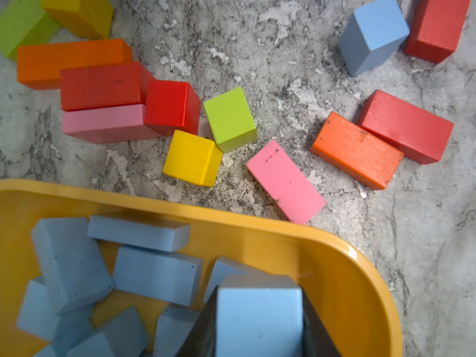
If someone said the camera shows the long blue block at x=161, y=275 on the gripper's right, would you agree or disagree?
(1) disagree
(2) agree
1
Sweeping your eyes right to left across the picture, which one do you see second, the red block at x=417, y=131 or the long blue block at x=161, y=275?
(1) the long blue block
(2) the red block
1
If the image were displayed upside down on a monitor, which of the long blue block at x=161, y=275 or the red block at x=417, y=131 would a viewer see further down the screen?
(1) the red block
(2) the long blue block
1
